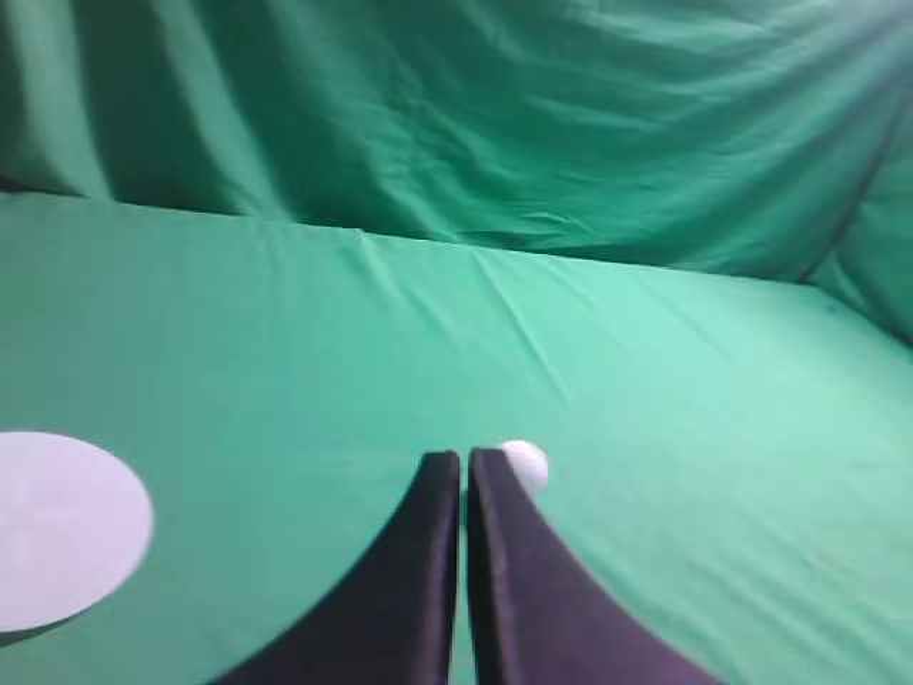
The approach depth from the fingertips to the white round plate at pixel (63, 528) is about 17.7 cm.
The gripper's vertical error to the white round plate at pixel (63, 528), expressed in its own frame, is 14.2 cm down.
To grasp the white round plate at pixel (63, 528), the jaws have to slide left.
